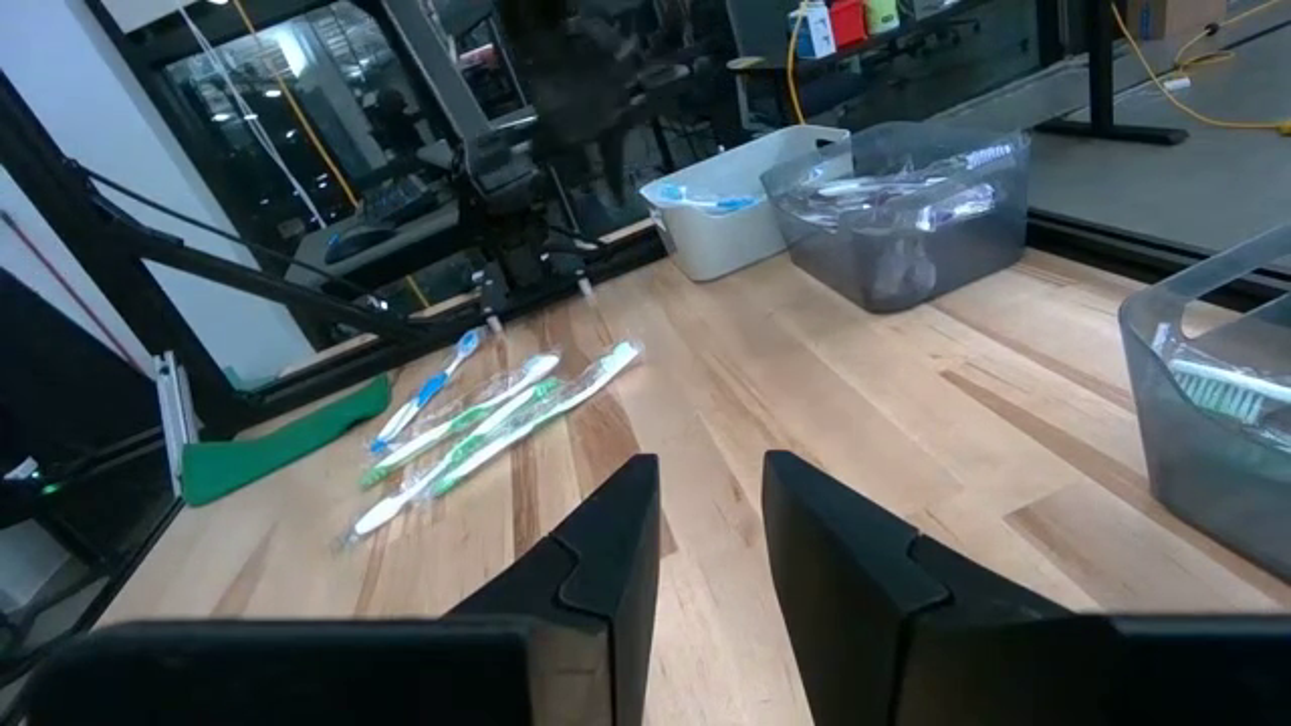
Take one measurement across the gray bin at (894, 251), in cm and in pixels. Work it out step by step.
Actual span ~ 19.5 cm
Opposite edges: (794, 257), (1027, 161)
Apparent span = sqrt((1027 - 794)**2 + (257 - 161)**2) = 252 px
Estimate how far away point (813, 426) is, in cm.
38.1
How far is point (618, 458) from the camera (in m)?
0.421
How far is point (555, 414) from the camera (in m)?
0.496
